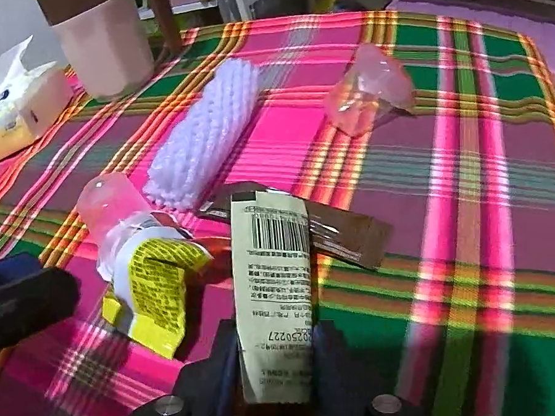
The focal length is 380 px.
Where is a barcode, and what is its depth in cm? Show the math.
Location: (283, 234)
Edges: (252, 231), (307, 234)
Apparent span = √((307 - 252)² + (234 - 231)²) = 55 px
Actual span ≈ 2.1 cm
Distance from the camera = focal length × actual span / apparent span = 380 × 2.1 / 55 = 14.5 cm
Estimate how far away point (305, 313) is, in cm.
12.6
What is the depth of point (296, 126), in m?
0.221
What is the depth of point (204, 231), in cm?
18.3
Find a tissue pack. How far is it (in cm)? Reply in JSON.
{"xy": [20, 103], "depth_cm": 27.8}
